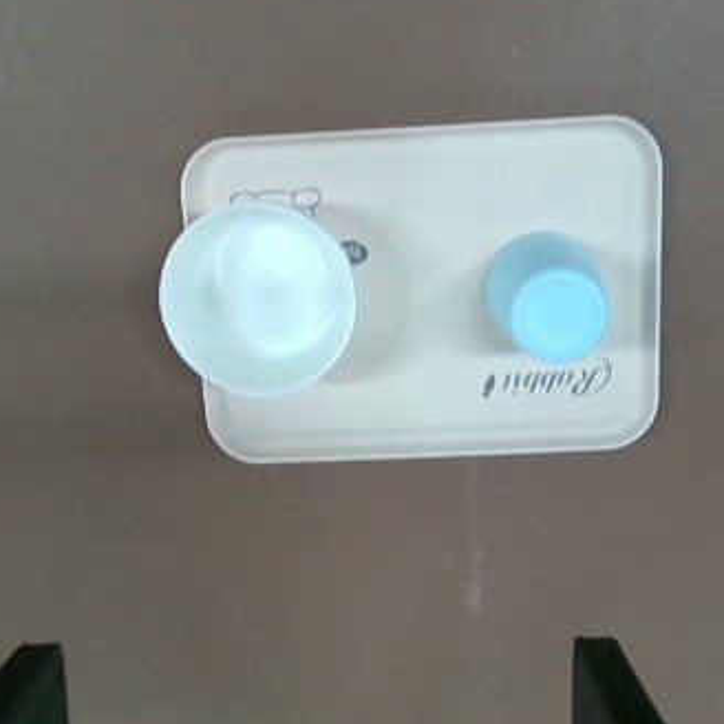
**Question:** To fix the centring error on the light blue cup, should the camera be rotated right or left?
**Answer:** right

**Question:** In the camera's view, would moving the gripper a little to the right bring it sideways nearer to the light blue cup?
**Answer:** yes

